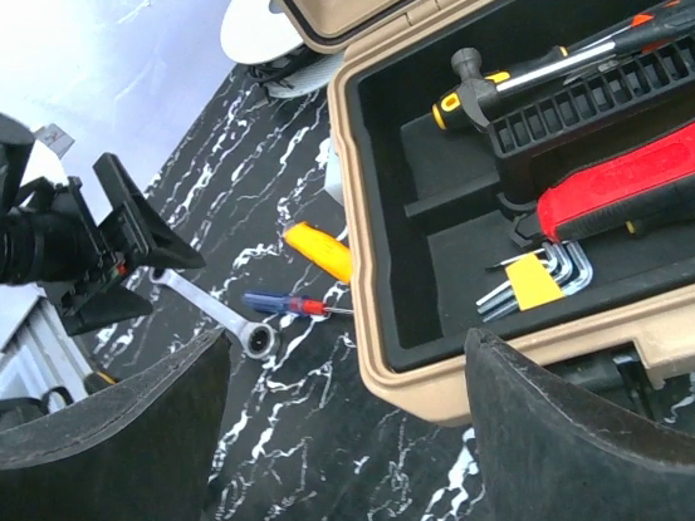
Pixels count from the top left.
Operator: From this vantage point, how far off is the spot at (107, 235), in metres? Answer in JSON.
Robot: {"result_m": 0.428}
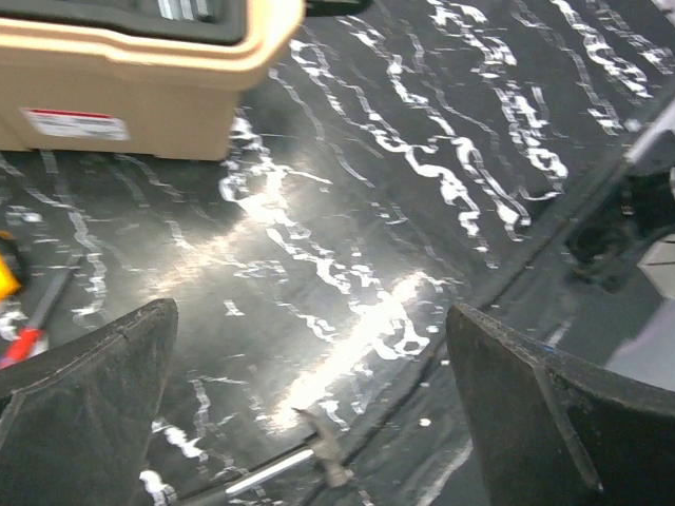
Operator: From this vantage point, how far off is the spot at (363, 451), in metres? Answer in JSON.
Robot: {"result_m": 0.362}
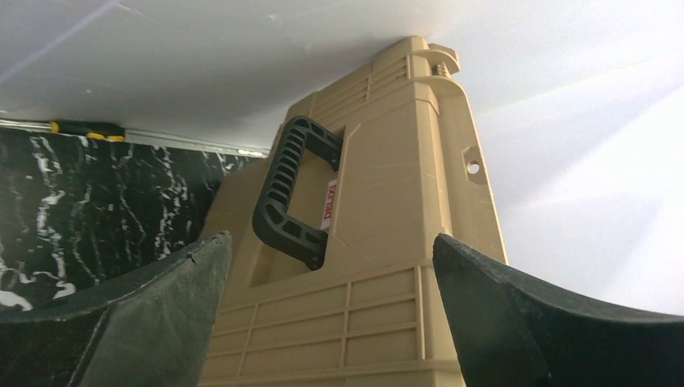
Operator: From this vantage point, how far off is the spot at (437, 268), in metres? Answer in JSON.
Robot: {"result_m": 0.141}
